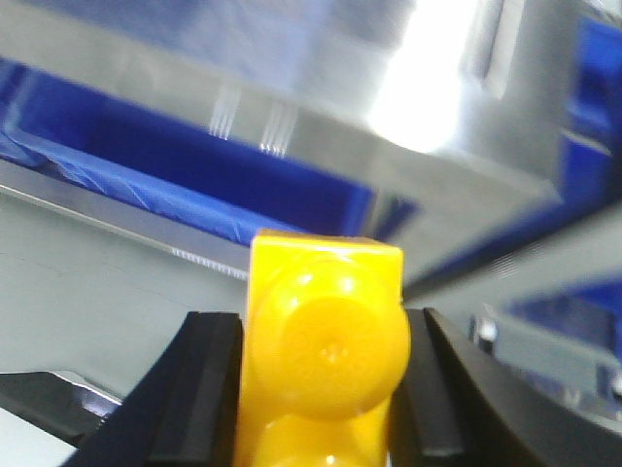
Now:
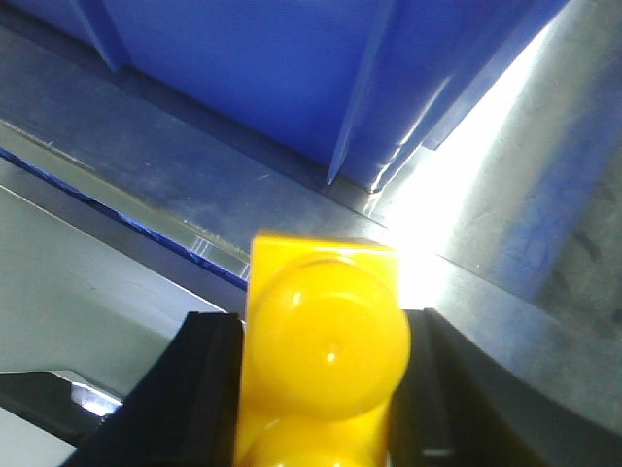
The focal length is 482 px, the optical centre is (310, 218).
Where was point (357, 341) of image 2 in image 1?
moved
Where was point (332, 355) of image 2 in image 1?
moved
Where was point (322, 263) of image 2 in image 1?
moved
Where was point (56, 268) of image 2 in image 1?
[19, 261]
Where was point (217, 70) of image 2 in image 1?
out of view
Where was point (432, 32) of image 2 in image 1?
out of view
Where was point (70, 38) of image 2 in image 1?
out of view
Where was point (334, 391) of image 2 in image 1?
moved
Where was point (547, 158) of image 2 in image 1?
out of view
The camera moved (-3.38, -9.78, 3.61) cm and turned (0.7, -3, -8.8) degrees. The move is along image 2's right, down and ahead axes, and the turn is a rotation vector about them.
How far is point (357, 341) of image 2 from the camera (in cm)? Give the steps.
Match in image 1: it moved, so can't triangulate
Depth by eye: about 7.9 cm
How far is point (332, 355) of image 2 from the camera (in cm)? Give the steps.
Match in image 1: it moved, so can't triangulate
Depth by eye: about 8.0 cm
